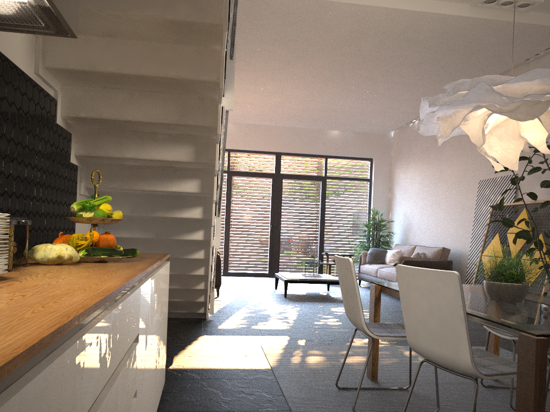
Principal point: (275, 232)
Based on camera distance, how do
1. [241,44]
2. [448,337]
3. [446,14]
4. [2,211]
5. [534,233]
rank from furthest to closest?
[241,44] > [534,233] > [446,14] > [448,337] > [2,211]

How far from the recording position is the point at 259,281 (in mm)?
10043

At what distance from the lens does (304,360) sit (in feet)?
12.8

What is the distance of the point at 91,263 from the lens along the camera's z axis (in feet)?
6.65

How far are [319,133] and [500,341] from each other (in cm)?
711

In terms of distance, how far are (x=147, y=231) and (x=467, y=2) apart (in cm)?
405

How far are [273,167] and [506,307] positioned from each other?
352 inches

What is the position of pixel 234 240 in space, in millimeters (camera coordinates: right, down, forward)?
(-923, 195, 10968)

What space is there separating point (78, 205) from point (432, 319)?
1.68 meters

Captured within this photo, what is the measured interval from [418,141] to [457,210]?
2228 mm

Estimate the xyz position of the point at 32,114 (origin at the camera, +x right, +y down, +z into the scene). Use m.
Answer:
(-1.13, -0.55, 2.21)

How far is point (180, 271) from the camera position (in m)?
4.43

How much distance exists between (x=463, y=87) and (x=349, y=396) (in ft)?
6.51

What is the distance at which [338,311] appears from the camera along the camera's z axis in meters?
6.54

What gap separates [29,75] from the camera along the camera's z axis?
7.24ft

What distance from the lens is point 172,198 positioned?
355 centimetres

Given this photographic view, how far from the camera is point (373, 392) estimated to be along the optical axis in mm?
3184

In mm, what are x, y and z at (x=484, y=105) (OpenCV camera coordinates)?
(1102, -664, 2499)

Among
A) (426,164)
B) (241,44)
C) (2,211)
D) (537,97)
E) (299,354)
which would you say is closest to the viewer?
(2,211)

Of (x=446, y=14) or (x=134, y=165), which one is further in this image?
(x=446, y=14)

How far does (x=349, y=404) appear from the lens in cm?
294

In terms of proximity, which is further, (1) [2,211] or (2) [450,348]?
(2) [450,348]

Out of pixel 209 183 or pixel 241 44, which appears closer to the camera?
pixel 209 183
